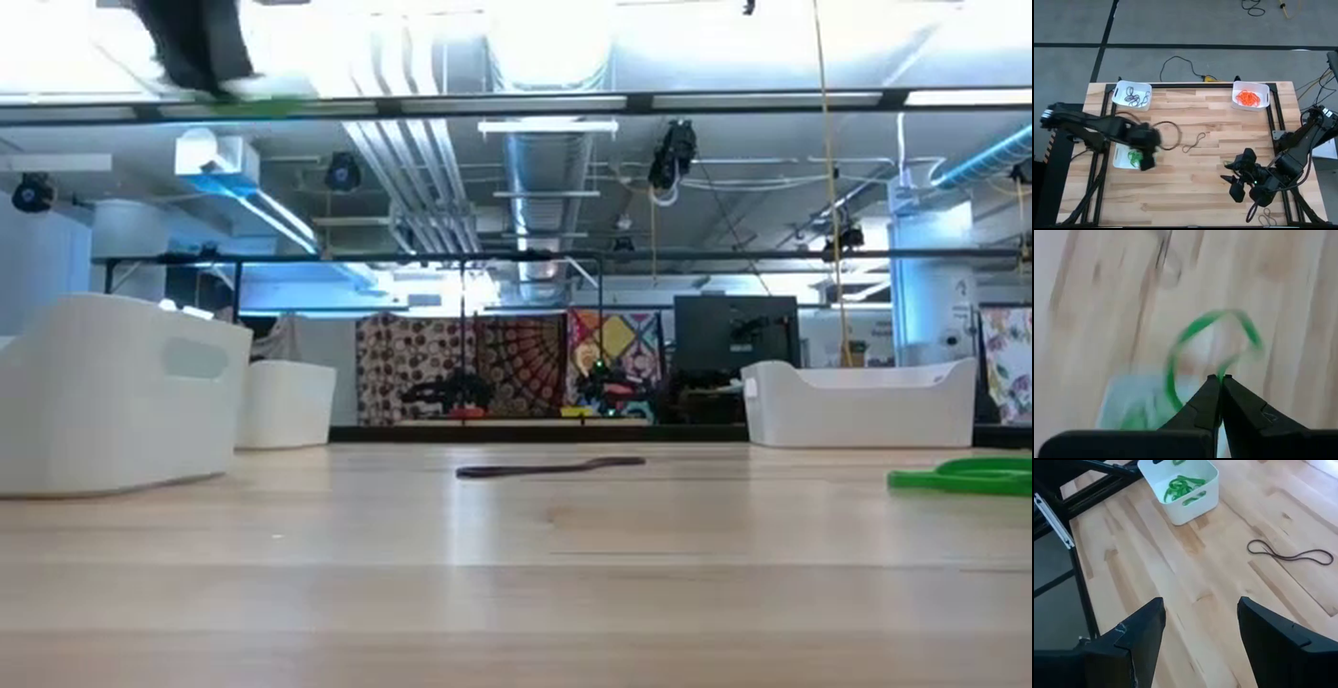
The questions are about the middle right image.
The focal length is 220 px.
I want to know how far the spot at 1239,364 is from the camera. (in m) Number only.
0.30

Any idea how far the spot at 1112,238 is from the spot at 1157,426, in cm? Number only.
26

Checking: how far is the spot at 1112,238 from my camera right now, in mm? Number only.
301

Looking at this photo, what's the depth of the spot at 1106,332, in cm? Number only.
29

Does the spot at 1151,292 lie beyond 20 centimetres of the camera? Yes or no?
Yes.

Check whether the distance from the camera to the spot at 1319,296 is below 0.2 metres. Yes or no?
No.

